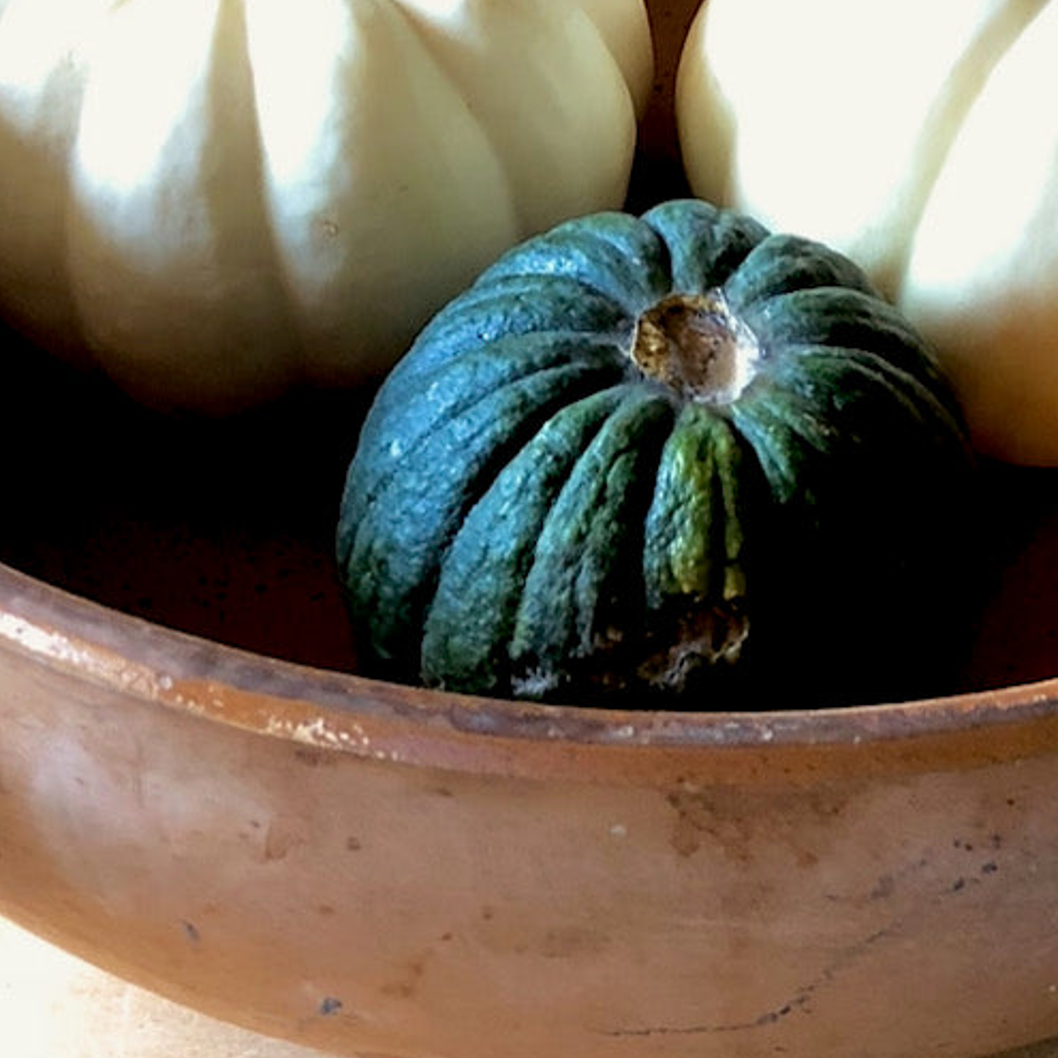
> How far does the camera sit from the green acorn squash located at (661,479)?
approx. 46.8 cm
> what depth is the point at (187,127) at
approx. 51.2 cm
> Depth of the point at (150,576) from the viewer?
approx. 52.8 cm
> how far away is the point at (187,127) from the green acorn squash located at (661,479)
approx. 8.5 cm
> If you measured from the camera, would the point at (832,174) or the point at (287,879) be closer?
the point at (287,879)
